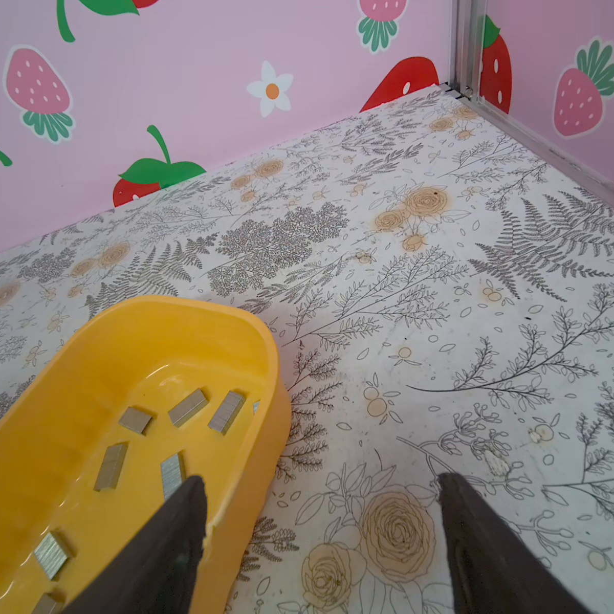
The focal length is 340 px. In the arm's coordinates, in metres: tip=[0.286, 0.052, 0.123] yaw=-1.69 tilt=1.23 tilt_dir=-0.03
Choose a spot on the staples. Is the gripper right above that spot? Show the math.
Staples: at (187, 410)
Spot straight below the gripper: (375, 562)
Offset right in the picture: about -0.125 m
Offset up in the picture: about 0.088 m
Picture right, in the arm's axes = (cos(yaw), sin(yaw)) = (cos(-1.69), sin(-1.69)) = (-0.119, -0.993)
Picture up, in the arm's axes = (-sin(yaw), cos(yaw)) = (0.993, -0.119)
Move = offset right * picture right + offset up * picture up = -0.125 * (-0.119, -0.993) + 0.088 * (0.993, -0.119) = (0.102, 0.114) m
Goal = tip + move = (0.286, 0.052) + (0.102, 0.114) = (0.388, 0.166) m
Length of the move = sqrt(0.102^2 + 0.114^2) = 0.153 m
Lined up (within 0.02 m)? 0.153 >= 0.02, so no
